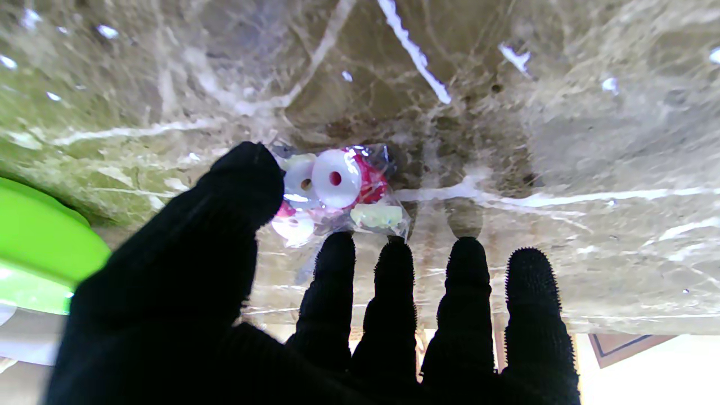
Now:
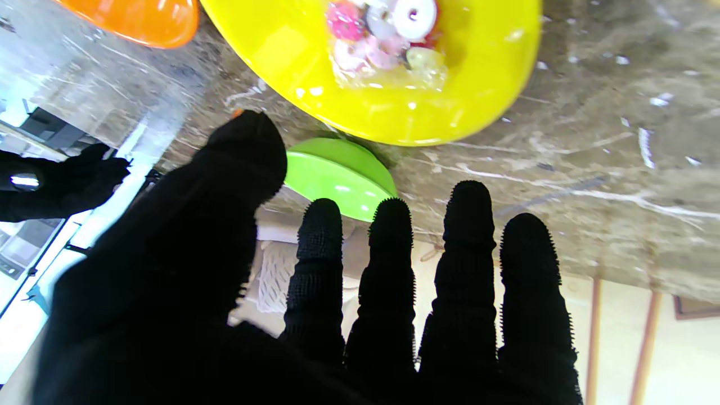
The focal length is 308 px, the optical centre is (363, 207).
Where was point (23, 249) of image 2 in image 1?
out of view
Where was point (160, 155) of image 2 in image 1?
out of view
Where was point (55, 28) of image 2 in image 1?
out of view
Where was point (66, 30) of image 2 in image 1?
out of view
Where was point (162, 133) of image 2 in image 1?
out of view
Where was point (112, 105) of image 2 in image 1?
out of view
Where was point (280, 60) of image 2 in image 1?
out of view
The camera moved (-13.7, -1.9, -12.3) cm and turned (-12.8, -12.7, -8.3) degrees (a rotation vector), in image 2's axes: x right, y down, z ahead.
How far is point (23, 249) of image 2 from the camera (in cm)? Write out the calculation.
Match in image 1: out of view, so can't triangulate
Estimated depth ~ 149.6 cm
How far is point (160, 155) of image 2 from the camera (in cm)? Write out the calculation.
Match in image 1: out of view, so can't triangulate
Estimated depth ~ 63.8 cm
